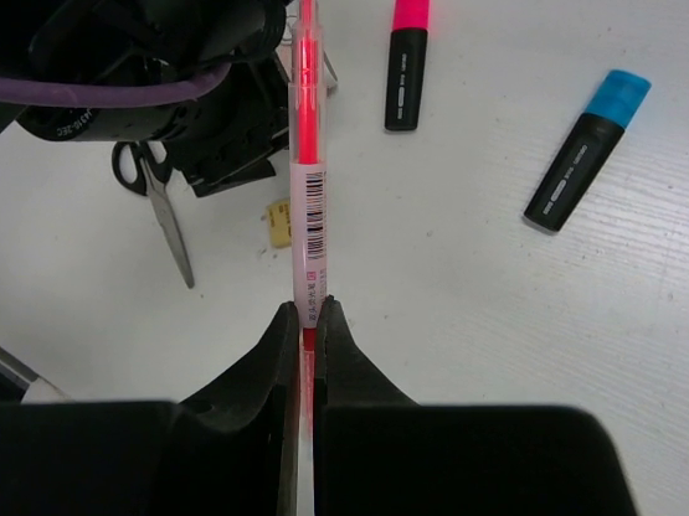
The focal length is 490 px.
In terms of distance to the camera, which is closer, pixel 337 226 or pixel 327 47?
pixel 337 226

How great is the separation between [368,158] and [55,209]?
1.018 ft

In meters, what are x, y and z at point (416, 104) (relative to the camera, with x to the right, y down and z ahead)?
(0.051, -0.109, 0.347)

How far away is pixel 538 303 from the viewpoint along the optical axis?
310 millimetres

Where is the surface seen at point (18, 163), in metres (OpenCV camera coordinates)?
(-0.333, -0.097, 0.485)

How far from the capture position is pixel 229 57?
18.9 centimetres

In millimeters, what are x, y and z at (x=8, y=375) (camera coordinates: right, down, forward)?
(-309, 108, 440)

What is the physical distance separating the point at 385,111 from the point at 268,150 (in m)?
0.114

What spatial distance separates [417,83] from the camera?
34.8 centimetres

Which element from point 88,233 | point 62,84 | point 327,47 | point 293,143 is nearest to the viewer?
point 293,143

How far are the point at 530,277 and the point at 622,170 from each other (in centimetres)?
8.7

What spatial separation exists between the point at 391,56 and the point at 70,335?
0.360 meters

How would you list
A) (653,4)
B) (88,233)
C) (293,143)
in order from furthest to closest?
1. (88,233)
2. (653,4)
3. (293,143)

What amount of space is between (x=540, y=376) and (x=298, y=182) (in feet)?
0.780

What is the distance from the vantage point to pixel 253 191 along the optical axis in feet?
1.277

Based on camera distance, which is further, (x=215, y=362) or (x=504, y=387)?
(x=215, y=362)

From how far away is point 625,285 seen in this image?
296 mm

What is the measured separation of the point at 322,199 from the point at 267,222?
25.7cm

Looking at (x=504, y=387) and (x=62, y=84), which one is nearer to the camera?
(x=62, y=84)

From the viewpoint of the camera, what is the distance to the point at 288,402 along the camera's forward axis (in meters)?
0.076

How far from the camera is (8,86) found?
5.43 inches

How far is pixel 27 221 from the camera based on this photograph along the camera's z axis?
1.534ft

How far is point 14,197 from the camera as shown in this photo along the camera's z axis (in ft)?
1.572
